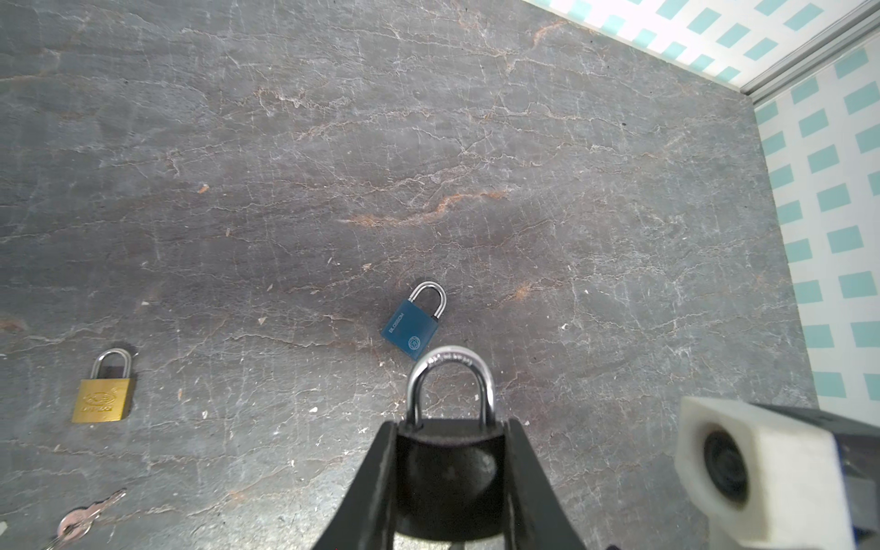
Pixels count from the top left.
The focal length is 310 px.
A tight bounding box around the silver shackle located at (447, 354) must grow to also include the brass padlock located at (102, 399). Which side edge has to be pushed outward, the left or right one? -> Left
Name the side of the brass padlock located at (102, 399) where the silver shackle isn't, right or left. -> Left
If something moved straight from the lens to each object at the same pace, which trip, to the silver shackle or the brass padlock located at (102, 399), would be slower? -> The brass padlock
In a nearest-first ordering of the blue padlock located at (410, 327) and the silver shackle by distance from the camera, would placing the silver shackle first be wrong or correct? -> Correct
